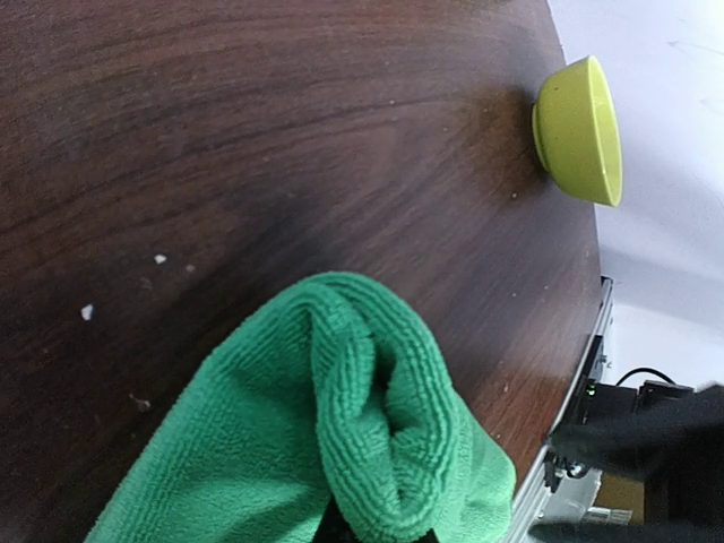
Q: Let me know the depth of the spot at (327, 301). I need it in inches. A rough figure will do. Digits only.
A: 3
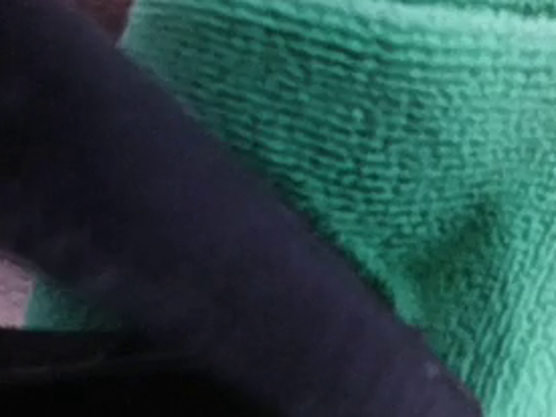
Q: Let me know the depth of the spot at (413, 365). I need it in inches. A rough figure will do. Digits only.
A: 2
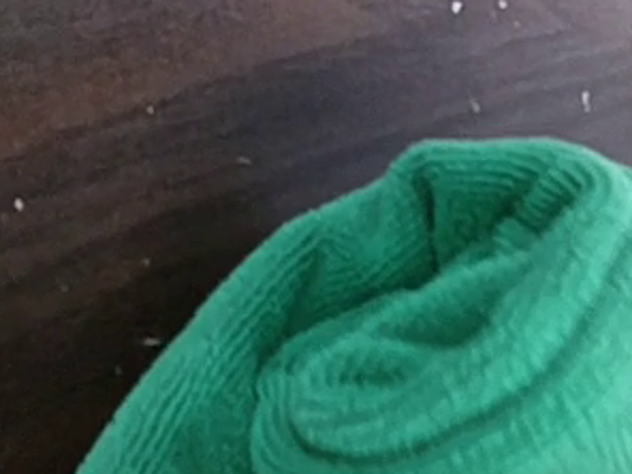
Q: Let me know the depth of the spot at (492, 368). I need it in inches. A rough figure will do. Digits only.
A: 3
